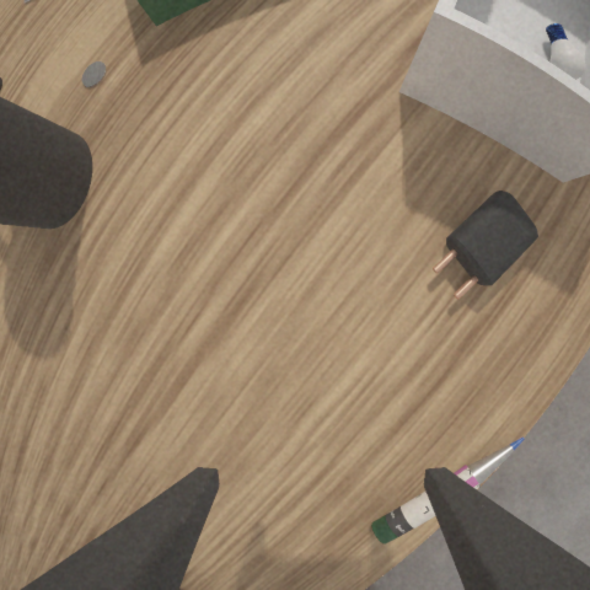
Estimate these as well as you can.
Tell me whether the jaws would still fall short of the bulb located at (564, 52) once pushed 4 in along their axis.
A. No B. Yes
A.
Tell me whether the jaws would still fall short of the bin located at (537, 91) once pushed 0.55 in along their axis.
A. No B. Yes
B.
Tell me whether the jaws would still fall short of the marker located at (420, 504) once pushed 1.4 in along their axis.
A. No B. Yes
B.
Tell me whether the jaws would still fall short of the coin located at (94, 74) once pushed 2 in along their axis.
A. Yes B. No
A.
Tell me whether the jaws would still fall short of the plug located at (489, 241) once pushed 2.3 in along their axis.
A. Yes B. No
A.
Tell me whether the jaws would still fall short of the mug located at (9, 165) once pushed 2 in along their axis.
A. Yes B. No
B.
